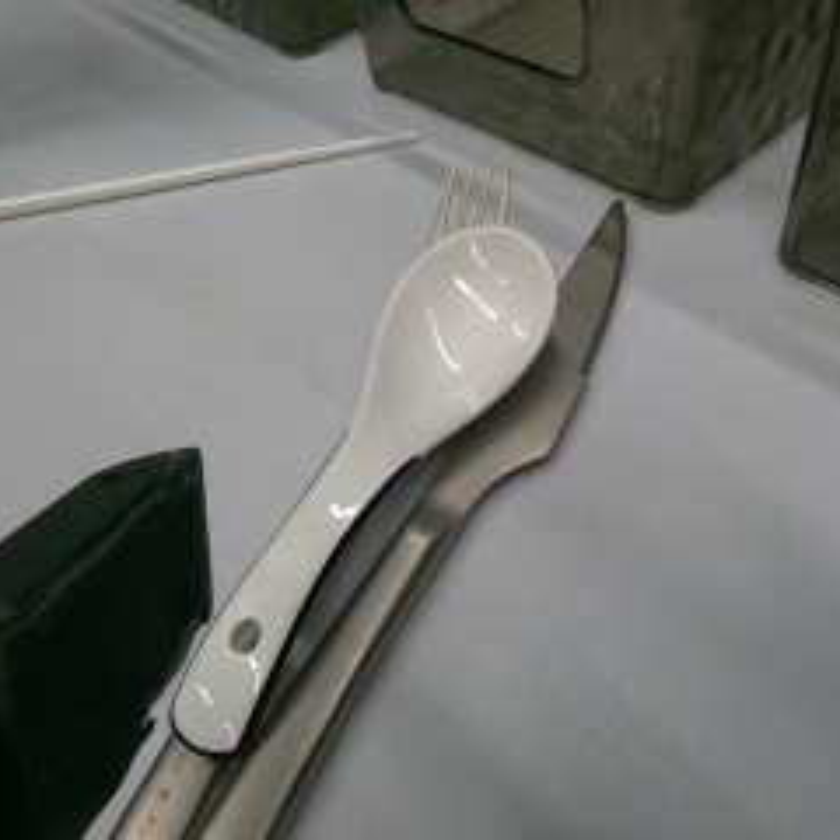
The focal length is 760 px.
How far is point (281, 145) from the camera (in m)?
0.28
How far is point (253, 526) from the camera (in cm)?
17.2
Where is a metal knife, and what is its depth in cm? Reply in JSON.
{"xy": [509, 442], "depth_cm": 17.9}
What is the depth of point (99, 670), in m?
0.06
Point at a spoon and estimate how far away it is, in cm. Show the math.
Position in the image: (470, 306)
Edges: (172, 706), (528, 238)
Apparent size = √((528 − 172)² + (706 − 238)²) = 588 px
True size ≈ 13.2 cm
Distance from the camera = focal length × true size ÷ apparent size = 760 × 13.2 ÷ 588 = 17.1 cm
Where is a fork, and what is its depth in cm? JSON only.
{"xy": [187, 778], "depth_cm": 13.6}
